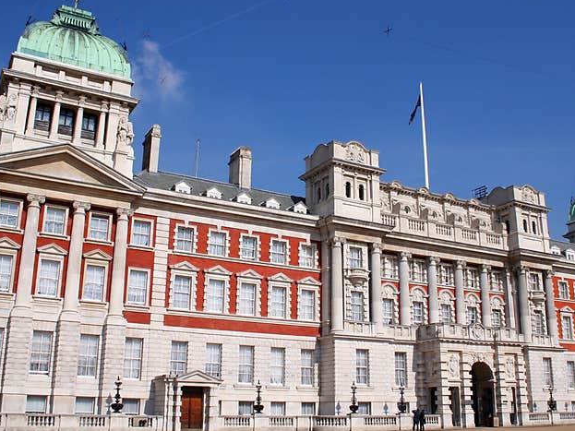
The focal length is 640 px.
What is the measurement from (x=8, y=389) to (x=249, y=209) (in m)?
20.6

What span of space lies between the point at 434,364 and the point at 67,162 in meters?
31.4

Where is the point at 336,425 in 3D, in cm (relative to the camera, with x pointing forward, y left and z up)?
(4173, -321, -1380)

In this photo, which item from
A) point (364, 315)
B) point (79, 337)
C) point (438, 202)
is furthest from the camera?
point (438, 202)

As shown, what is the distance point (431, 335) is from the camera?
170 feet

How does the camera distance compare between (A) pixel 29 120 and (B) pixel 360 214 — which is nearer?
(A) pixel 29 120

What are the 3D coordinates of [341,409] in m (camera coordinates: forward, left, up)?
(46.84, -4.01, -14.26)

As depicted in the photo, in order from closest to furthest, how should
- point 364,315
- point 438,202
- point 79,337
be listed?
point 79,337 → point 364,315 → point 438,202

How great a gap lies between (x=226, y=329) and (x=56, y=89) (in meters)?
20.6

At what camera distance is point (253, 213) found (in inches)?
1952

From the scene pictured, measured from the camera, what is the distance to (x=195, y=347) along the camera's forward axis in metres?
44.9

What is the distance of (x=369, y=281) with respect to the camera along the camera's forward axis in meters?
52.6

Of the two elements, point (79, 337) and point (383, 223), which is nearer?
point (79, 337)

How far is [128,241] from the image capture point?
1768 inches

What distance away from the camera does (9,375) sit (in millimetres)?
38317

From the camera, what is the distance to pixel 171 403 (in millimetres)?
41012

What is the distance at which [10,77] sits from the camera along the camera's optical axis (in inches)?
1735

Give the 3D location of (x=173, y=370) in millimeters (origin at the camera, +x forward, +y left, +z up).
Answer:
(43918, 7781, -10574)

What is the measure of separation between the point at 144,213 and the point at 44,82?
11056 mm

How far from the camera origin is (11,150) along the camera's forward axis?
1682 inches

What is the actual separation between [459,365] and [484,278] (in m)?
11.3

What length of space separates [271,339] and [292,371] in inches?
114

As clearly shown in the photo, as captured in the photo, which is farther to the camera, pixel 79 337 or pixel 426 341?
pixel 426 341
